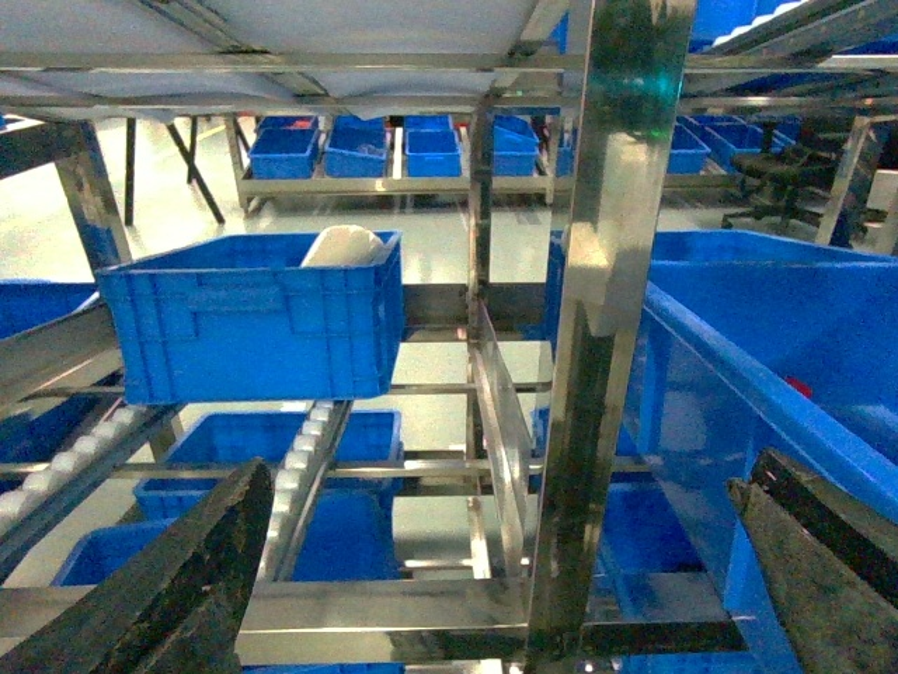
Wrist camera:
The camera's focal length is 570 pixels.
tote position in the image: x=786, y=407
